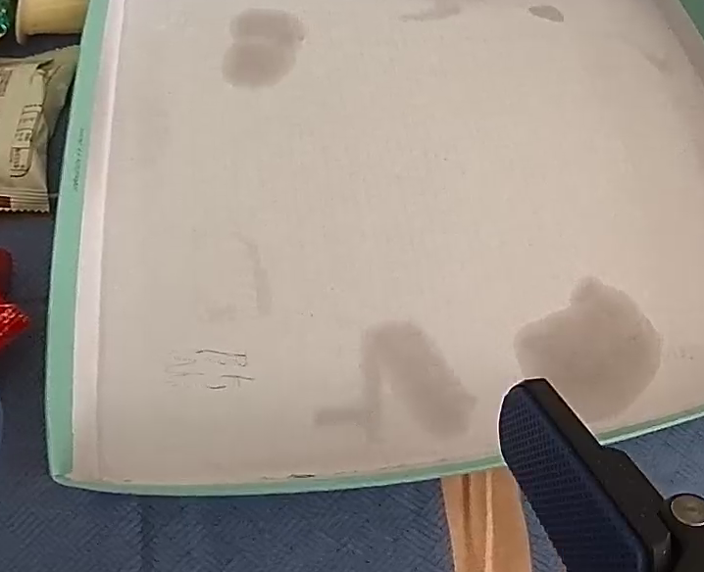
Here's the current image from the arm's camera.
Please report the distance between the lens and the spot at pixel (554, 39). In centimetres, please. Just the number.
25.6
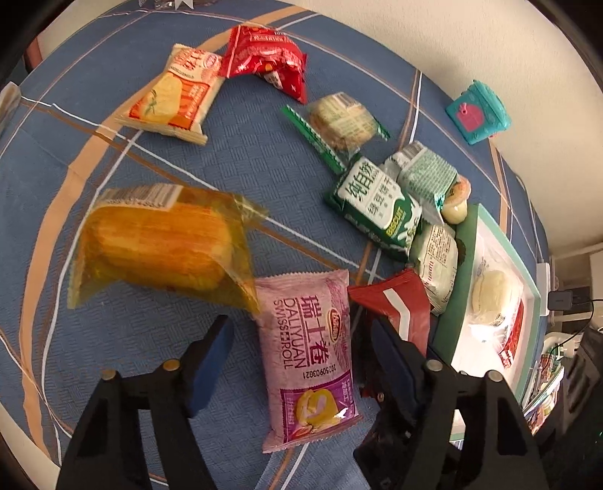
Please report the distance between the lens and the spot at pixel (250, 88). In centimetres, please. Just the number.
15.2
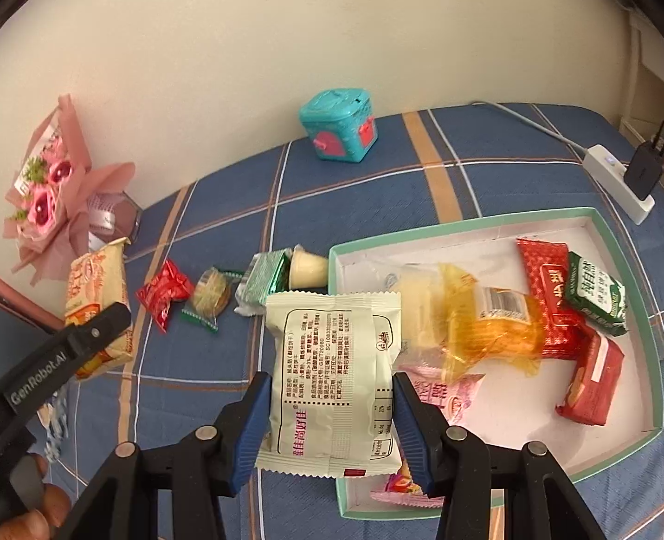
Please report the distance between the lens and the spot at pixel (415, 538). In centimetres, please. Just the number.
13.7
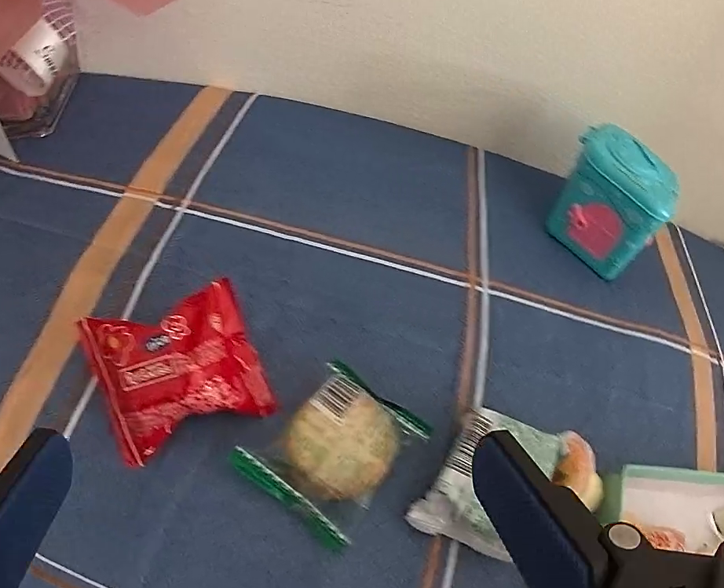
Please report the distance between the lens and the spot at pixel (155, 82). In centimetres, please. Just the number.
37.5
